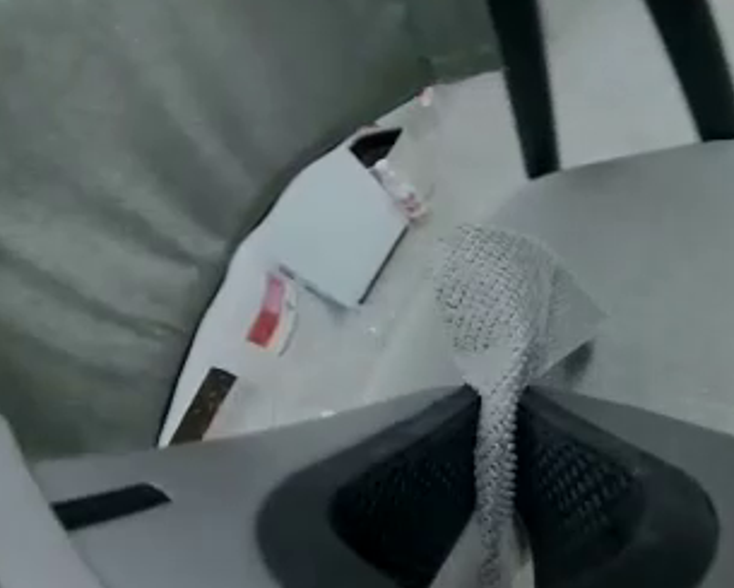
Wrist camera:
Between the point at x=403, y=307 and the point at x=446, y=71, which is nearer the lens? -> The point at x=446, y=71.
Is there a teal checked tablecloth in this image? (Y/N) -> N.
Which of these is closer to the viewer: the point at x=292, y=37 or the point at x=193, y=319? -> The point at x=292, y=37.
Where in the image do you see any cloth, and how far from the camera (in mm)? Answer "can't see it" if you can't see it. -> x=494, y=312, 94 millimeters
